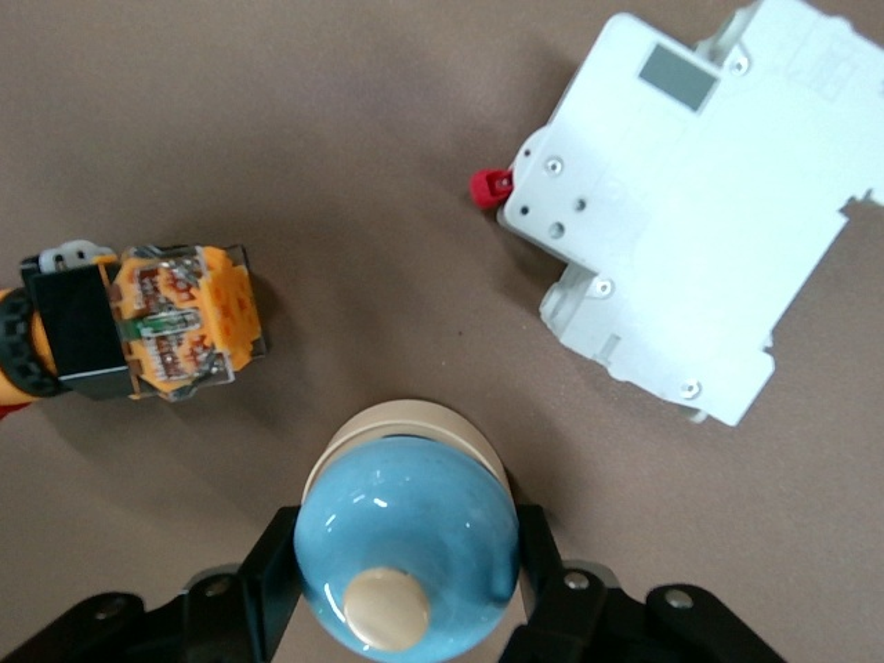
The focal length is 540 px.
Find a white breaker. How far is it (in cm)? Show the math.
Position in the image: (688, 176)
Edge pixels: (563, 97), (822, 254)
Size in the image = sqrt((822 - 563)^2 + (254 - 97)^2) = 303 px
Real size: about 6.0 cm
Distance = focal length * real size / size in the image = 540 * 6.0 / 303 = 10.7 cm
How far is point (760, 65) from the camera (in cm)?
9.9
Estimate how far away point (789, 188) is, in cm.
10.3
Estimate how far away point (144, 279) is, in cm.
12.2
